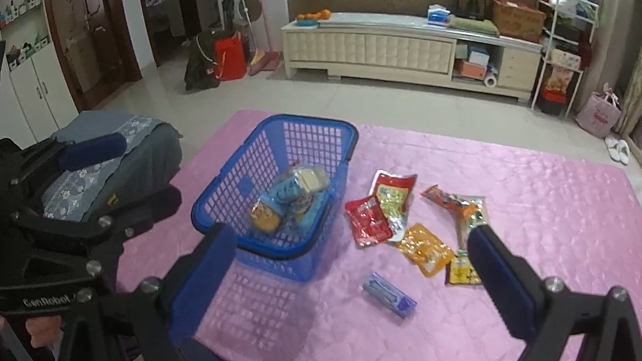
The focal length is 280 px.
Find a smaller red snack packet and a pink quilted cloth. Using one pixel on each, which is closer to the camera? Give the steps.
Smaller red snack packet: at (368, 223), depth ~ 42.8 cm
Pink quilted cloth: at (318, 337), depth ~ 29.0 cm
Depths: 29.0 < 42.8
Closer to the camera: pink quilted cloth
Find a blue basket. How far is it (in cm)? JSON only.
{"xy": [283, 139], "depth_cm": 48.7}
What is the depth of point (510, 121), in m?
1.392
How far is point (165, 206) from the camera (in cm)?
10.5
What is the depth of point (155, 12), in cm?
311.6
